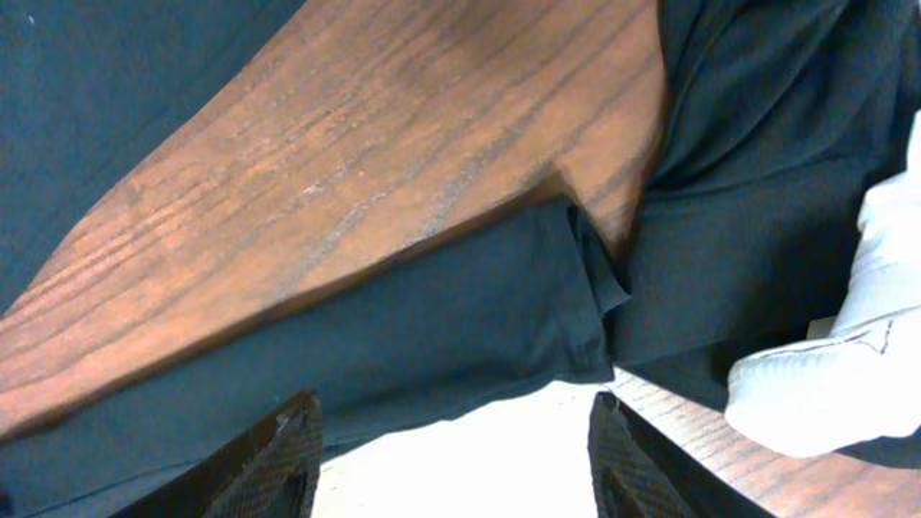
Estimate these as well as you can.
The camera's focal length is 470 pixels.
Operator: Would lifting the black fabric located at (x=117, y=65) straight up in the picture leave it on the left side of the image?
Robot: Yes
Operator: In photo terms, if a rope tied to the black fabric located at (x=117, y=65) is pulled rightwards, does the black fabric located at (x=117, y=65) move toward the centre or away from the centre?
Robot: Toward the centre
